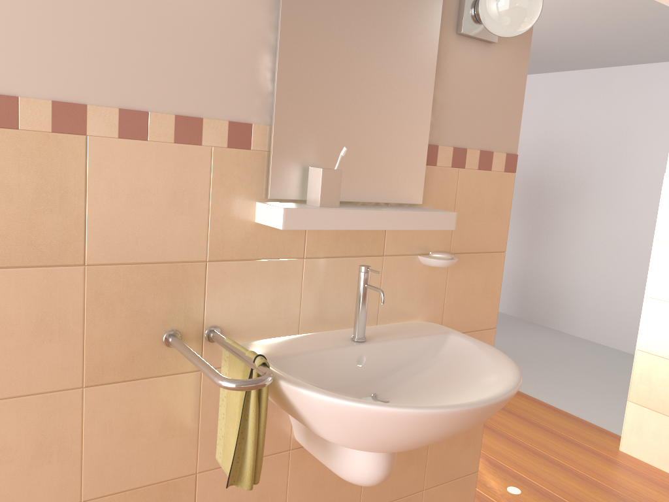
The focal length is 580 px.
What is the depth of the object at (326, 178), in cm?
141.8
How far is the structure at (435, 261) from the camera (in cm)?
173.4
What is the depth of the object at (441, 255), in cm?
173.2
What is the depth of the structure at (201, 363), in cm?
123.5
